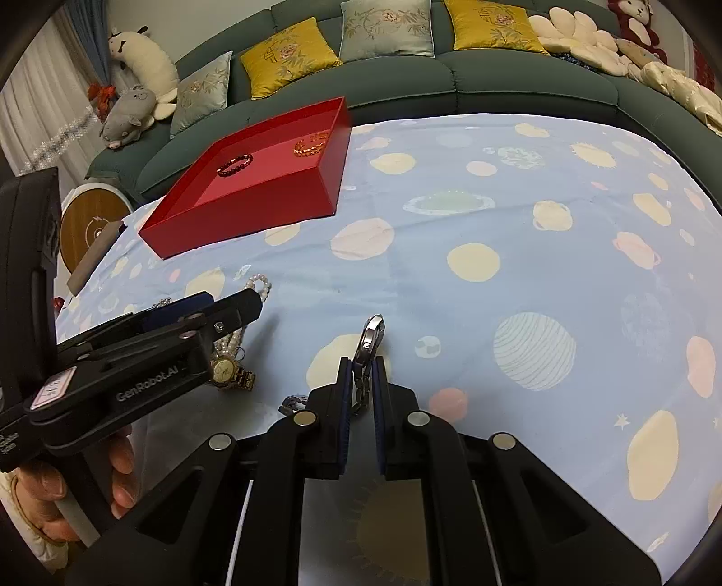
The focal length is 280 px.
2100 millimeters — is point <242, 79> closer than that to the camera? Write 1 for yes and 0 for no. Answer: 1
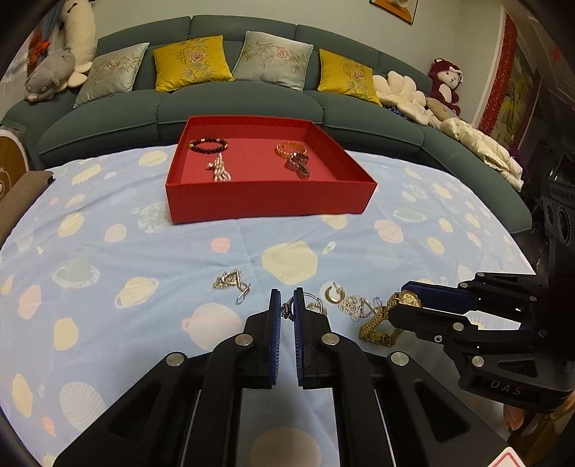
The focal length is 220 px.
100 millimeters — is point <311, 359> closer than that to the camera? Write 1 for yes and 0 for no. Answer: 1
